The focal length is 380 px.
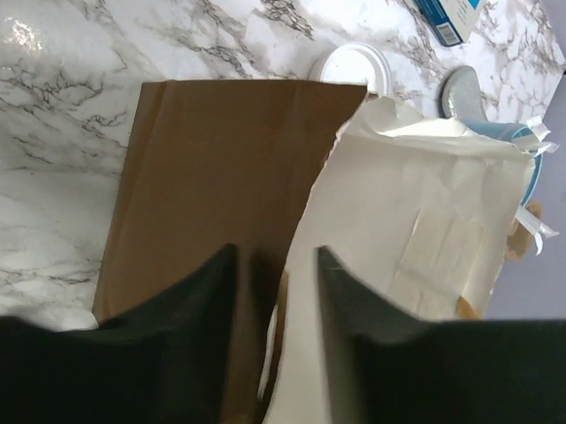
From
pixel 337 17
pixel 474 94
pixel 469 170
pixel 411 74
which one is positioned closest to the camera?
pixel 469 170

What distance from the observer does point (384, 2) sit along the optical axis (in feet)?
1.444

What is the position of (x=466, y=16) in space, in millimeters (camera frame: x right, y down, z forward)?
(238, -253, 480)

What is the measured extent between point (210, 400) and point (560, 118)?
921 millimetres

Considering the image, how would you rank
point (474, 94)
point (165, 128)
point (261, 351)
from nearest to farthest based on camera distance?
point (261, 351)
point (165, 128)
point (474, 94)

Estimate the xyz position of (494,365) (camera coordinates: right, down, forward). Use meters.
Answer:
(0.017, 0.013, 0.031)

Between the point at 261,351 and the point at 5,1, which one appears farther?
the point at 5,1

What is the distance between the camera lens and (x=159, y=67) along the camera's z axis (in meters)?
0.323

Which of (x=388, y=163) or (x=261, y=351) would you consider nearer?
(x=261, y=351)

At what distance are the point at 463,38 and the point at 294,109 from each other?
452 mm

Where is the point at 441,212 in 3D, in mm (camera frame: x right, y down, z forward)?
(88, 1, 210)

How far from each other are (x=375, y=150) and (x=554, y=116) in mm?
764

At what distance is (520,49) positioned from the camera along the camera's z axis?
2.064 feet

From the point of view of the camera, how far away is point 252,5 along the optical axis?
353mm

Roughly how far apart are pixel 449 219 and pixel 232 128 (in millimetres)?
125

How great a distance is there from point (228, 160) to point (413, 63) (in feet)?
1.337

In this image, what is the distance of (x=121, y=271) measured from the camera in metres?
0.282

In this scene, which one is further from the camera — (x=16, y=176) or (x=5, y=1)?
(x=16, y=176)

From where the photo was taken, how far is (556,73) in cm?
72.3

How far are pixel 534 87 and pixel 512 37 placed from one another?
5.38 inches

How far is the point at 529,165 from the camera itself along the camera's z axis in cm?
17.1

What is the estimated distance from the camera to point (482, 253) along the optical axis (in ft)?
0.617

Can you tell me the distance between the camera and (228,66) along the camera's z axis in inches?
14.00
